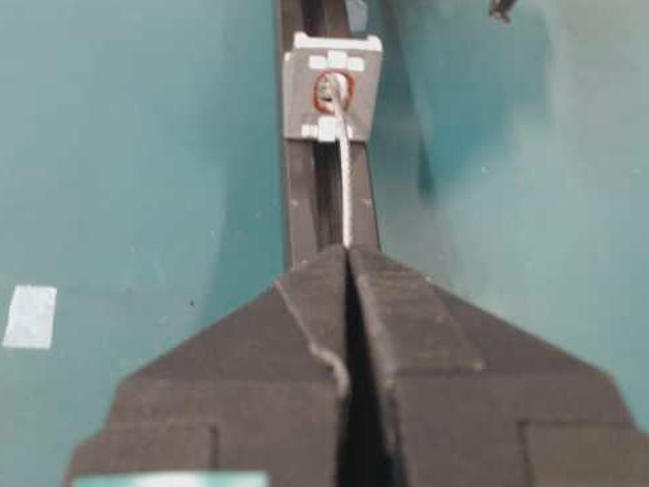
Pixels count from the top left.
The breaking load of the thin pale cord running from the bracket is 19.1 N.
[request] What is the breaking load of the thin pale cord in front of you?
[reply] The cord's breaking load is 19.1 N.
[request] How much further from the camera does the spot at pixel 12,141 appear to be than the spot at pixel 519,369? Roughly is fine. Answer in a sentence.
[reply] The distance from the camera to the spot at pixel 12,141 exceeds that to the spot at pixel 519,369 by 16 cm.
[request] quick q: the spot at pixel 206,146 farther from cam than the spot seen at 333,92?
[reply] yes
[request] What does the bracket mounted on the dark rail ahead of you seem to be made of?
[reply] Grey metal
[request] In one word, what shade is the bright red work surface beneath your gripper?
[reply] Teal
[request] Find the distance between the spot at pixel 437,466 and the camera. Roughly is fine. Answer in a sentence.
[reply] The range from the camera to the spot at pixel 437,466 is 7 cm.
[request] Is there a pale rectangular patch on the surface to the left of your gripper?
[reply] Yes, there is a pale rectangular patch on the surface to the left of your gripper.
